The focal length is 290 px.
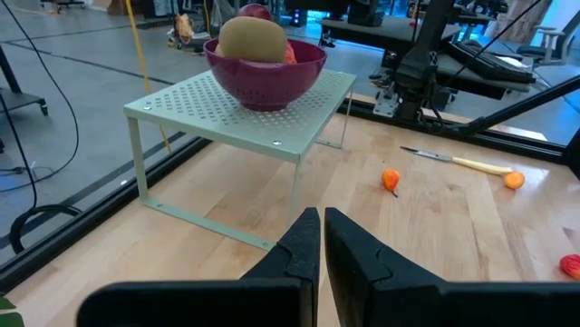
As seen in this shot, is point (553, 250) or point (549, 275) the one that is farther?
point (553, 250)

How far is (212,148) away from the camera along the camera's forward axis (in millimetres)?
576

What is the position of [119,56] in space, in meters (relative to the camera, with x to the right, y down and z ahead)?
(-2.122, -1.341, 3.561)

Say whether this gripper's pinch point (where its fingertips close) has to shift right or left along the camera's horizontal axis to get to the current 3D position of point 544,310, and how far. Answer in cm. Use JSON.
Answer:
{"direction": "right", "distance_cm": 2.1}

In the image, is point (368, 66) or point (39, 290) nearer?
point (39, 290)

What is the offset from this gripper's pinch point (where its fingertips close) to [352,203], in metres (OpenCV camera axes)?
(0.089, 0.040, 0.369)

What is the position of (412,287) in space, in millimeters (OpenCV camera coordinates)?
(18, 18, 43)

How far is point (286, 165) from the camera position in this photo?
1.803ft

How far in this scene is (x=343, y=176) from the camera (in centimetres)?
53.8

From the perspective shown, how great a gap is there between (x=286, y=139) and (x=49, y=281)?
30.5 centimetres

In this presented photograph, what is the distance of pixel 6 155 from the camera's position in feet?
5.967

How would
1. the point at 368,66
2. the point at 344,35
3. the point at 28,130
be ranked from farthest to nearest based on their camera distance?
the point at 368,66 > the point at 28,130 > the point at 344,35

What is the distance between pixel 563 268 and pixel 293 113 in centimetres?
42.0

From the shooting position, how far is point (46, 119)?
2233 millimetres

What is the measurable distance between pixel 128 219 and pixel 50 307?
130 mm

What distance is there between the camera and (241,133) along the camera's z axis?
32.0 centimetres

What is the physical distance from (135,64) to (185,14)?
1145 mm

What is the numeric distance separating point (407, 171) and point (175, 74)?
330.2 cm

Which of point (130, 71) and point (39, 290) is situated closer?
point (39, 290)

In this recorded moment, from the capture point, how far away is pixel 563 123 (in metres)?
2.751

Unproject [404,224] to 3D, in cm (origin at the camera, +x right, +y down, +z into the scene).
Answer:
(17.1, 8.9, 44.6)

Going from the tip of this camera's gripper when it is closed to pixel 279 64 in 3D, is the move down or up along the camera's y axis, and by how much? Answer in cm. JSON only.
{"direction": "up", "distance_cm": 12.4}

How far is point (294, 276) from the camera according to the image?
60 millimetres

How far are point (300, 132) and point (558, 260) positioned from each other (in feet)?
1.355

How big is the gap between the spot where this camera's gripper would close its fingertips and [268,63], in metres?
0.237

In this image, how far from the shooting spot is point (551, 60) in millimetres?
3706

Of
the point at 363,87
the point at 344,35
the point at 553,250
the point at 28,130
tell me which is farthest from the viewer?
the point at 363,87
